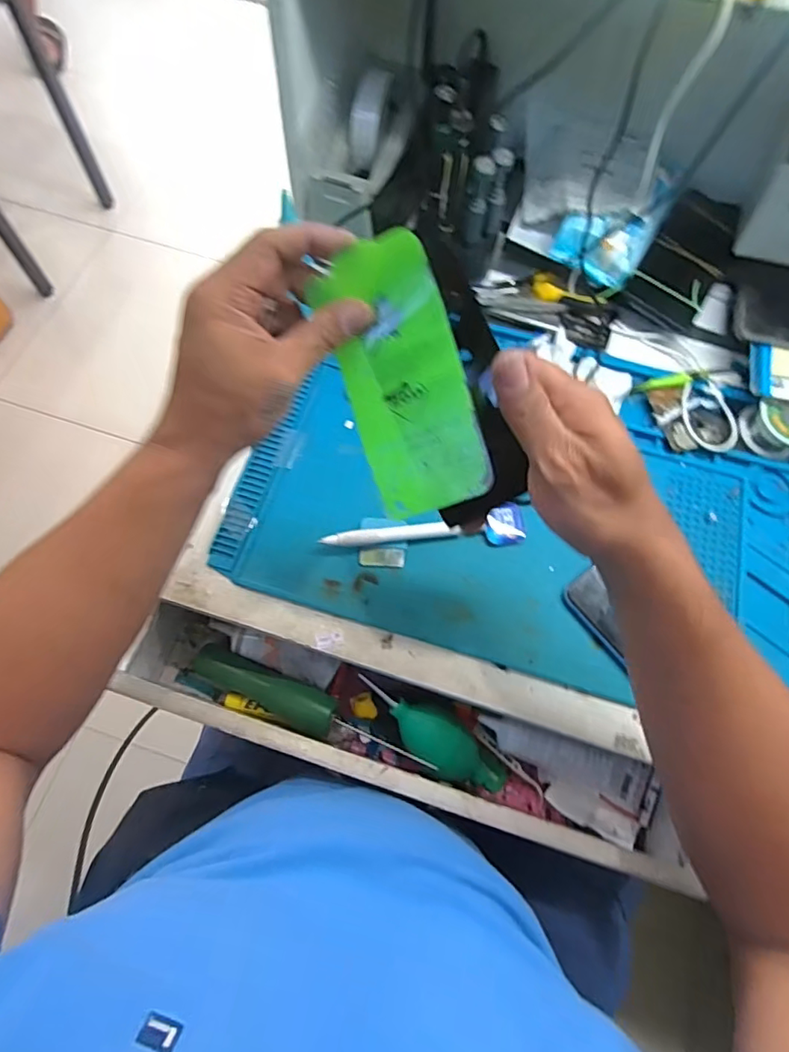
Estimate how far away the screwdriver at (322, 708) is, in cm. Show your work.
Edge pixels: (192, 663), (433, 766)
Actual size parallel to the image plane ≈ 22.8 cm
Size in pixels = √((433 − 192)² + (766 − 663)²) = 262 px
Focal length ≈ 550 px
Distance from the camera = focal length × actual size / size in pixels = 550 × 22.8 / 262 = 47.9 cm
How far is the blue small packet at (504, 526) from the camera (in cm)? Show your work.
Edge pixels: (482, 529), (526, 529)
Actual size parallel to the image plane ≈ 3.7 cm
Size in pixels = 526 − 482 = 44 px
Distance from the camera = focal length × actual size / size in pixels = 550 × 3.7 / 44 = 46.2 cm
